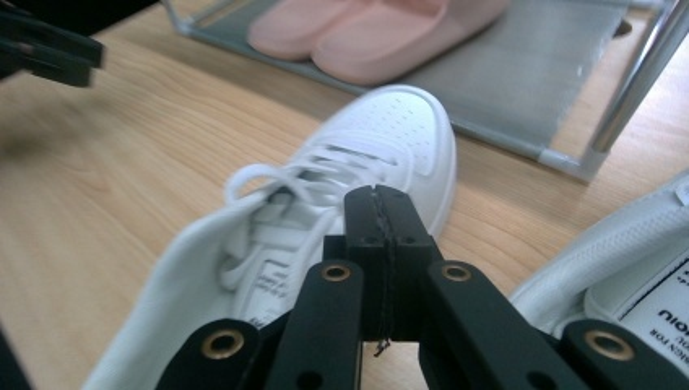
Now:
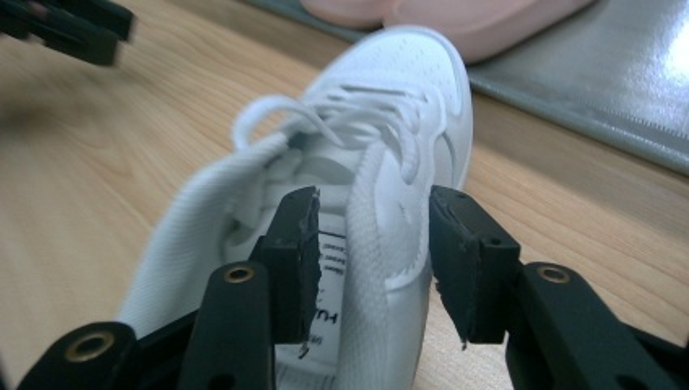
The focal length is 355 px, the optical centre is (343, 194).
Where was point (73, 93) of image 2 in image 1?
[59, 127]
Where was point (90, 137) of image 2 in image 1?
[74, 162]
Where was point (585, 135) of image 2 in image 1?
[464, 135]
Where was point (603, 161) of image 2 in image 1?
[475, 154]
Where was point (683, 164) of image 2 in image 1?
[528, 152]
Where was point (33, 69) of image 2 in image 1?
[24, 108]
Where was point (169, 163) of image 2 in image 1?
[140, 178]
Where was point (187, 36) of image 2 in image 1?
[155, 73]
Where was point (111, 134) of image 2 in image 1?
[92, 158]
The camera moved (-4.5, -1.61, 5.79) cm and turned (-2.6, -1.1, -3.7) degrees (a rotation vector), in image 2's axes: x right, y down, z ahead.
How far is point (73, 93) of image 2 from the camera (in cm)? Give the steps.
In image 1: (59, 127)
Lens distortion: small
With the camera's turn undone = (59, 127) rotated by (2.6, 1.1, 3.7) degrees = (72, 93)
Disparity in x = 72 - 73 = -1 px, too small to triangulate
Depth ≈ 29.5 cm
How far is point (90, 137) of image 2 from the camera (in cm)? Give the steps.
In image 1: (74, 162)
Lens distortion: small
With the camera's turn undone = (74, 162) rotated by (2.6, 1.1, 3.7) degrees = (86, 129)
Disparity in y = 129 - 137 = -8 px, too small to triangulate
Depth ≈ 26.0 cm
